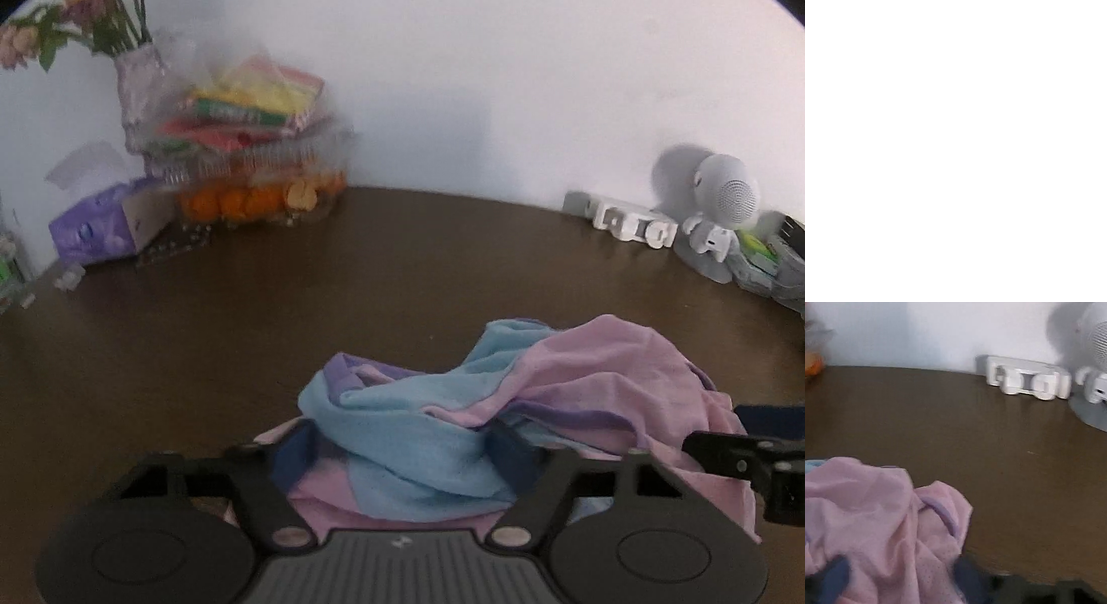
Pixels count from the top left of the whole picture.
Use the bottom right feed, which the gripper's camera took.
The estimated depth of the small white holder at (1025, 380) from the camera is three hundred thirty-eight millimetres.
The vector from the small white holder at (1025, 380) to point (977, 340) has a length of ninety-one millimetres.
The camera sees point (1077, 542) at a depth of one hundred eighty-seven millimetres.
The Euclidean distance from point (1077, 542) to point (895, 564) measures one hundred twenty-six millimetres.
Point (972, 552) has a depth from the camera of one hundred eighty-six millimetres.
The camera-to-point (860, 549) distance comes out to one hundred thirty-eight millimetres.
